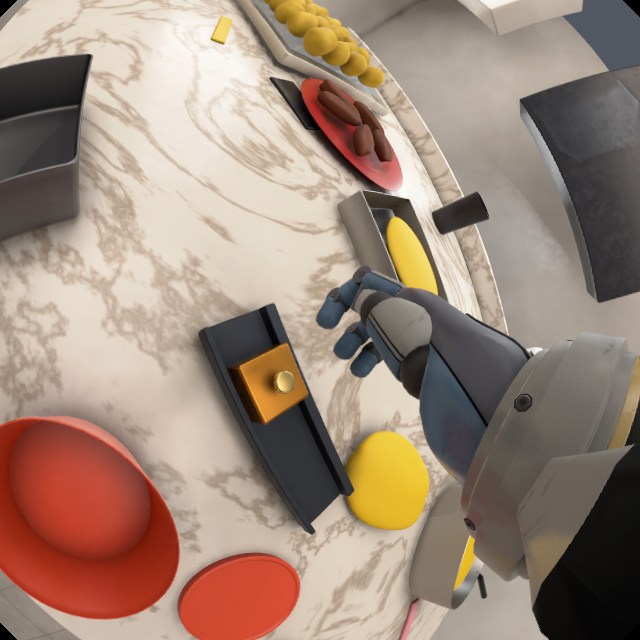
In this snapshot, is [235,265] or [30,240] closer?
[30,240]

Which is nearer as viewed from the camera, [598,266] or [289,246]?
[289,246]

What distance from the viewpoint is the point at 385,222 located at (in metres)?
0.51

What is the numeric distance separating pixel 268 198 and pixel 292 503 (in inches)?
13.81

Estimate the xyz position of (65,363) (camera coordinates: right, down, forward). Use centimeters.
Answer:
(-19.5, 3.3, 13.5)

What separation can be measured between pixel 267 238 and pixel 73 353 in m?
0.24

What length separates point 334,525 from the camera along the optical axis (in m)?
0.27

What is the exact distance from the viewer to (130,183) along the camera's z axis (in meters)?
0.19

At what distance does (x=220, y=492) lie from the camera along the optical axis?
19.7cm

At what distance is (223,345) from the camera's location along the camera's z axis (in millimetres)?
223

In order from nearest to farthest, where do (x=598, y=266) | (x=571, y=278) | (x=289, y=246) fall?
1. (x=289, y=246)
2. (x=598, y=266)
3. (x=571, y=278)

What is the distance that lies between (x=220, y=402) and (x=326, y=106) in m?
0.56

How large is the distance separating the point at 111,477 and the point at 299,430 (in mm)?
187

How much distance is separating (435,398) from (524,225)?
1.81 meters

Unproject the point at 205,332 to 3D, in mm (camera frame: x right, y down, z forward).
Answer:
(-92, 10, 200)

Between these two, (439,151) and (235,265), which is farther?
(439,151)

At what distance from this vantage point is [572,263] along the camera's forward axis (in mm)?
1080

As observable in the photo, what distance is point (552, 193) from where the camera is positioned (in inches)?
40.71

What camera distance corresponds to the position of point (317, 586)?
225 mm

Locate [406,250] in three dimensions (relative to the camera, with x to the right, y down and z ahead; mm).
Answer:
(146, -117, 421)

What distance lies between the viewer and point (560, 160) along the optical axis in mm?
589

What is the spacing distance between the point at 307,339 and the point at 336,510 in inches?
8.93

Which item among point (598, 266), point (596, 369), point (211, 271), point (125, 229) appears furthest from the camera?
point (598, 266)
